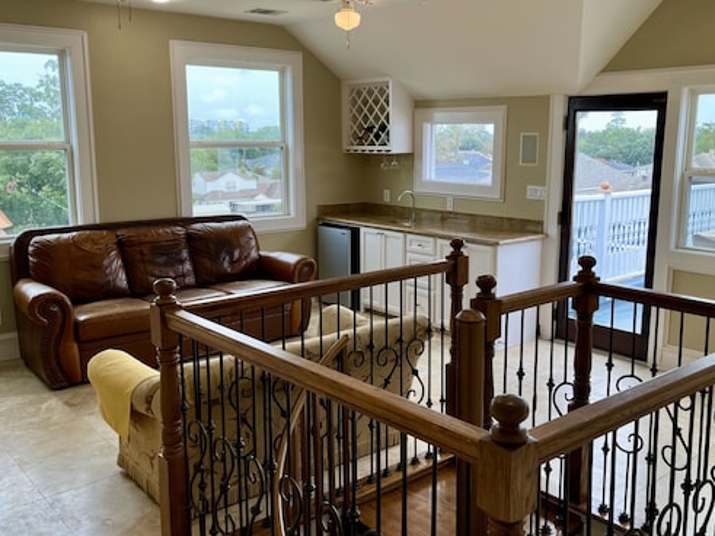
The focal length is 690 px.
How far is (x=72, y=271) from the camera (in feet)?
17.3

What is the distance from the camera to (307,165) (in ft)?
22.9

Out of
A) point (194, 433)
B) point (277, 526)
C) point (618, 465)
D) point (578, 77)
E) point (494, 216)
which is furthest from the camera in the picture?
point (494, 216)

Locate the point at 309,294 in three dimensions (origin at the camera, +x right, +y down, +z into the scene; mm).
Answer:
(-209, 117, 3048)

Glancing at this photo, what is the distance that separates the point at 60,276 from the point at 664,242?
14.7 feet

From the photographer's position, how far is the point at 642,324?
17.5ft

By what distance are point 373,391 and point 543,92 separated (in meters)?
4.48

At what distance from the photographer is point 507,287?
5.59 metres

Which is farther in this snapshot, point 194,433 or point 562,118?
point 562,118

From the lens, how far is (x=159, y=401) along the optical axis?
298 cm

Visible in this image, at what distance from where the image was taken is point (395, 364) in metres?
3.53

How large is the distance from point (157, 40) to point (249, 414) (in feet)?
12.9

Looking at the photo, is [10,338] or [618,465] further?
[10,338]

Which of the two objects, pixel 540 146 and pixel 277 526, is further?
pixel 540 146

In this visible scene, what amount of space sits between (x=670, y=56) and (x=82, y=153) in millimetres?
4568

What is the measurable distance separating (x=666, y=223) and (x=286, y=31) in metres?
3.90

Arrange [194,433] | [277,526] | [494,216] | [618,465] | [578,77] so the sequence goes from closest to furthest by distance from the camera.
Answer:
[277,526]
[194,433]
[618,465]
[578,77]
[494,216]

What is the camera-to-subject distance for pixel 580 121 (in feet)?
18.0

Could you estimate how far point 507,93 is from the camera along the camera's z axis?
5841 mm

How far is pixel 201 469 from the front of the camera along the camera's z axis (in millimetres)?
2723

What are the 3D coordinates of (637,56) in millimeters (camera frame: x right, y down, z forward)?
(2081, -1577, 4995)

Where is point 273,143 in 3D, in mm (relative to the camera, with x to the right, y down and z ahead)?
(-826, -1226, 6806)

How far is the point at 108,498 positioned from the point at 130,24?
12.9 ft
